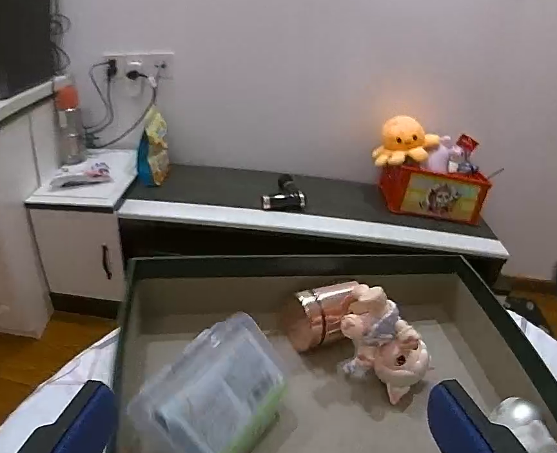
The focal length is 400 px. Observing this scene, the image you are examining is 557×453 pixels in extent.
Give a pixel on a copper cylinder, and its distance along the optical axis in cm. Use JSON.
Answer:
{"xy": [322, 310], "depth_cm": 26.9}

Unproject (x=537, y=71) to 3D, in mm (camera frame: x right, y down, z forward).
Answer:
(947, -598, 1162)

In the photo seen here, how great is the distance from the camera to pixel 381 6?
3.602 feet

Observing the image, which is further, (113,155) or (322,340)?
(113,155)

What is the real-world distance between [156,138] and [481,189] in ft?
3.37

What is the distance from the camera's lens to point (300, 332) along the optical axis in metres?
0.28

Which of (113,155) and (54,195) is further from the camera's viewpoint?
(113,155)

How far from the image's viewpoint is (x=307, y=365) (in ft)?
0.91

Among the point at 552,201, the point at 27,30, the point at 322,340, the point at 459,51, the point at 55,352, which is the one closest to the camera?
the point at 322,340

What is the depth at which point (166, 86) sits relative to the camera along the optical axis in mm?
1230

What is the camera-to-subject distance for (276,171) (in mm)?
1375

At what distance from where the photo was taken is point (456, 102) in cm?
124.7

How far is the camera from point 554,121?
1249 mm

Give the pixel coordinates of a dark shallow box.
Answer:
(129, 338)

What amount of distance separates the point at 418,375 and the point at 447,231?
3.318 feet

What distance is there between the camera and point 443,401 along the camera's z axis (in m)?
0.10

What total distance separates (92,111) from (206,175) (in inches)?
18.72

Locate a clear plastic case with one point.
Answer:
(206, 404)

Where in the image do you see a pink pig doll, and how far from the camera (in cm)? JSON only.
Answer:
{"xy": [383, 353], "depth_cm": 24.5}

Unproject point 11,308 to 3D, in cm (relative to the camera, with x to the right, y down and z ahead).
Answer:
(-83.9, 23.6, 102.8)

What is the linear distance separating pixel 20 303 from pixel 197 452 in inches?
44.17
